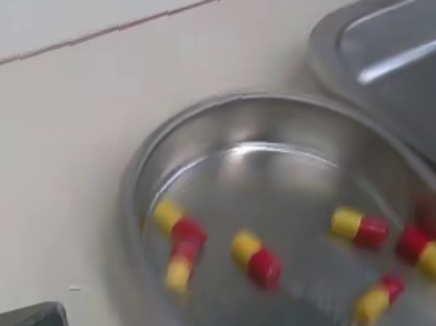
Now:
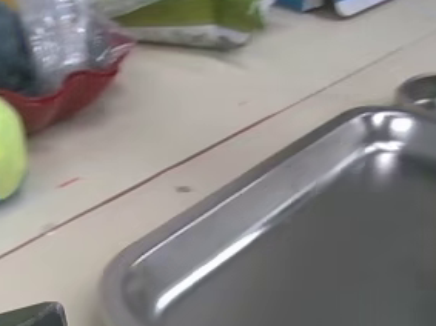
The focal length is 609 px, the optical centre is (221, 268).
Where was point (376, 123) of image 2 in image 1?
out of view
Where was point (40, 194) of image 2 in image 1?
out of view
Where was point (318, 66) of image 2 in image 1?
out of view
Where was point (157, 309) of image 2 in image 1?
[359, 84]
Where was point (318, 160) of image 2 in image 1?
out of view
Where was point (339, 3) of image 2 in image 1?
out of view
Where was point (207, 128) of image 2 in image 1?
out of view
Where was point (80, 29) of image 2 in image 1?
out of view
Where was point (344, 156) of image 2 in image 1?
out of view
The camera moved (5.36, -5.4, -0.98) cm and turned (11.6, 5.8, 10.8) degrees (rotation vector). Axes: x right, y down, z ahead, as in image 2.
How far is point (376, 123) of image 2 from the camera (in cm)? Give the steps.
In image 1: out of view, so can't triangulate
Estimated depth ≈ 45.2 cm
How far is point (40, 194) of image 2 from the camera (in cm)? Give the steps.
In image 1: out of view, so can't triangulate
Estimated depth ≈ 37.7 cm
